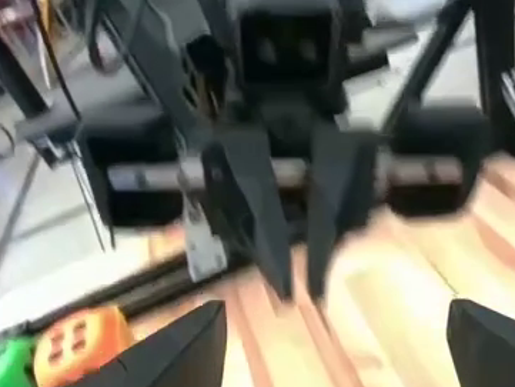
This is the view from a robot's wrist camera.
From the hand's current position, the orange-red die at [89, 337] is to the left.
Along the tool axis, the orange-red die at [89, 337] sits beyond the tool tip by 0.304 meters.
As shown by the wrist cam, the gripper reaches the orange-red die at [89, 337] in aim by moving down.
